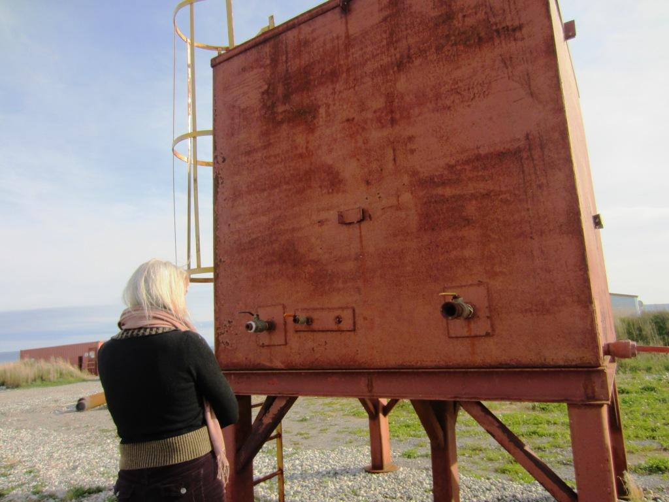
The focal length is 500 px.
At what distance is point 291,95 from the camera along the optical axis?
12.3 ft

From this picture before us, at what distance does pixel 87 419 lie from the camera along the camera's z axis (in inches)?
503

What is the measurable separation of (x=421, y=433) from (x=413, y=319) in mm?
6270

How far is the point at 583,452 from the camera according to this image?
2557 mm

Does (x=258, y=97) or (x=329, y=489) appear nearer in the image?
(x=258, y=97)

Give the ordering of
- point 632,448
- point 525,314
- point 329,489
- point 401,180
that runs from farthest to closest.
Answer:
point 632,448, point 329,489, point 401,180, point 525,314

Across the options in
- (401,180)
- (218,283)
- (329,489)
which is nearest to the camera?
(401,180)

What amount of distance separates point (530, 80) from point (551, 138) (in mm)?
376

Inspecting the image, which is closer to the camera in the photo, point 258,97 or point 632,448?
point 258,97

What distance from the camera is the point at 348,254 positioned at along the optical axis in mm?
3307

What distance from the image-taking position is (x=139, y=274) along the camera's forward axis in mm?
2172

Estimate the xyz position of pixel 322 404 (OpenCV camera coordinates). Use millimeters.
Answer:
(-313, 3985, 12859)

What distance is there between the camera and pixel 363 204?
10.8 ft

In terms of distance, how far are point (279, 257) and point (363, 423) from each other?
7.40 meters

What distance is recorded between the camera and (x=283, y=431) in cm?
982

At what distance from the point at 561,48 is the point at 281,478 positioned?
4.55m

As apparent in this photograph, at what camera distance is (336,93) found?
3.53 meters

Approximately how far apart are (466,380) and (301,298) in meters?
1.24

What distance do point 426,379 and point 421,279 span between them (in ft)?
1.97

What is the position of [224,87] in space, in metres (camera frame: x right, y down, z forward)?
(-0.93, -1.38, 4.19)

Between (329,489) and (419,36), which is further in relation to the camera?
(329,489)

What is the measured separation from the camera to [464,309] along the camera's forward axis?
276 cm

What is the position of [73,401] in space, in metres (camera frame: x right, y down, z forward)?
(-8.44, 4.87, 16.05)
